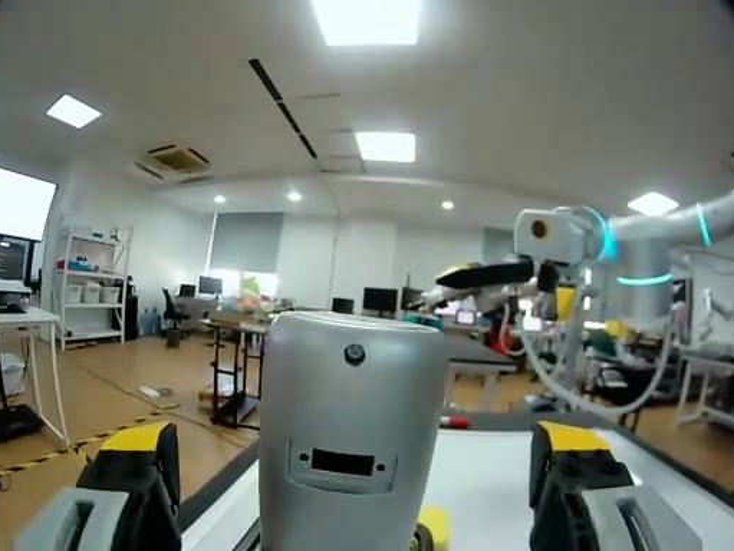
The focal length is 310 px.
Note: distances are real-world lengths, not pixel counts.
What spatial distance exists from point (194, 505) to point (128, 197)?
505.2cm

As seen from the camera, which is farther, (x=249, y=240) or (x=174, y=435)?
(x=249, y=240)

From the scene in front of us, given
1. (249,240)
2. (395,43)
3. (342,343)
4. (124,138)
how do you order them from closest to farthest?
1. (342,343)
2. (395,43)
3. (124,138)
4. (249,240)

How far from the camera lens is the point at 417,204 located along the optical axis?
175.95 inches

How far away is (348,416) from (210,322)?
206.0 cm

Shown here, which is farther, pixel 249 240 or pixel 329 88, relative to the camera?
pixel 249 240

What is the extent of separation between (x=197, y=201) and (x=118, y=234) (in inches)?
60.85

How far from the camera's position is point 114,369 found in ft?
7.29

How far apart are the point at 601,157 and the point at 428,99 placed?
1.92 meters

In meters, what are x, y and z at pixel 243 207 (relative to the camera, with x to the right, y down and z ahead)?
(-2.132, -1.215, 4.906)

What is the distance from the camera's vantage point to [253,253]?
4882 mm

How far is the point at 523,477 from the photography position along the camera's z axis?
0.937ft

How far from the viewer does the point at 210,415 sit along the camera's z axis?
6.277 ft

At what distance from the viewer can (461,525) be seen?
203 millimetres

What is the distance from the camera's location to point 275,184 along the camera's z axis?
408.1 centimetres

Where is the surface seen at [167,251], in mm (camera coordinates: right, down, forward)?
(-3414, -467, 4416)

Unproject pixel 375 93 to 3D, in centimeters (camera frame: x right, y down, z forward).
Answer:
(8.0, -152.2, 221.9)

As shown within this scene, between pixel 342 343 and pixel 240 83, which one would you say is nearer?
pixel 342 343

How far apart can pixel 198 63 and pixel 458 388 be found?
4.21 m

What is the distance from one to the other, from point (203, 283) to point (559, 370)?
5.30 metres

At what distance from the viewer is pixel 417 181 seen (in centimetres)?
378.1

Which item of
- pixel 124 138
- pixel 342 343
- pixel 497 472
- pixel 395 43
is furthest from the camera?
pixel 124 138

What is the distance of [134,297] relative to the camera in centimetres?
369.6
